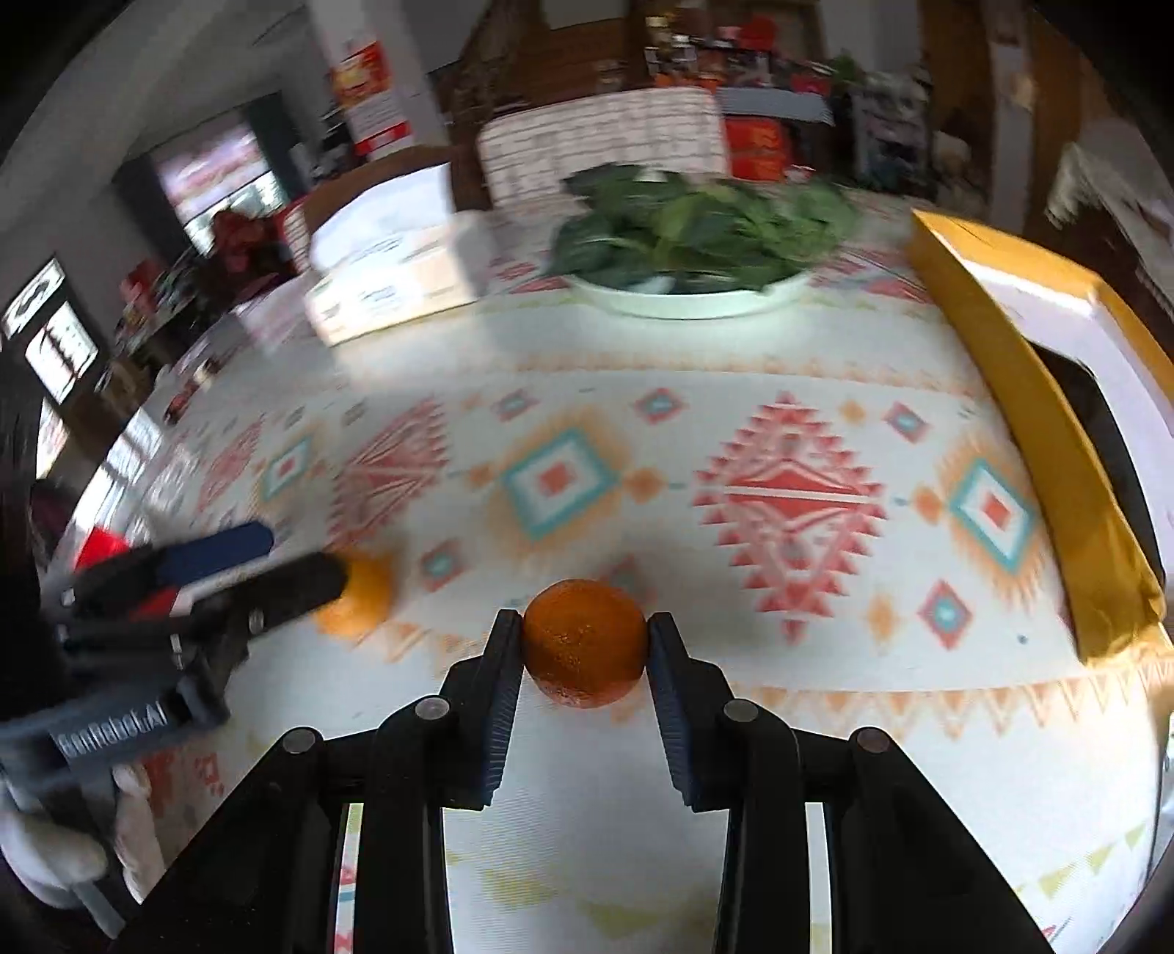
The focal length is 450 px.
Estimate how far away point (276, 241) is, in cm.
244.1
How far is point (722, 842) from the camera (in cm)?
9.0
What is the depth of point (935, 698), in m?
0.094
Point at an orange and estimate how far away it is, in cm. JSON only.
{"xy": [585, 634], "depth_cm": 10.2}
